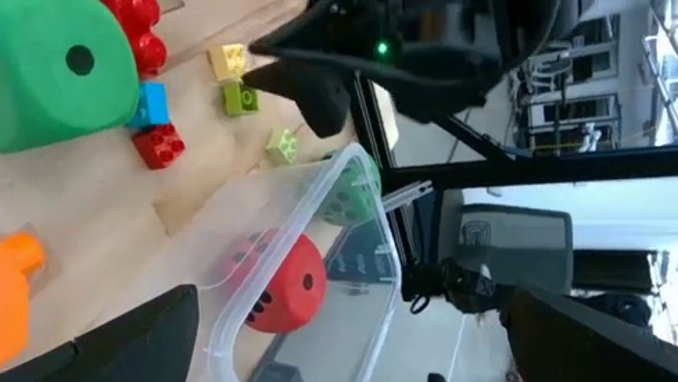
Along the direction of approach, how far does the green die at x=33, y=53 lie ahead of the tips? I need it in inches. About 5.9 in.
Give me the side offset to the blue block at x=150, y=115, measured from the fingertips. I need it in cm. Looks like 13.7 cm to the left.
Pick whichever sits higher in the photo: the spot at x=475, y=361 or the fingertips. In the photo, the fingertips appear higher than the spot at x=475, y=361.
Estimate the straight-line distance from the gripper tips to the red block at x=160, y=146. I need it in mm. The red block at x=160, y=146 is 308 mm away.
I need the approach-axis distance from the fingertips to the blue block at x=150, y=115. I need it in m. About 0.262 m.
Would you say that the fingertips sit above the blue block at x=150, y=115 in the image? No.
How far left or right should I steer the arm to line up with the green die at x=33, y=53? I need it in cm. Something like 15.4 cm to the left.
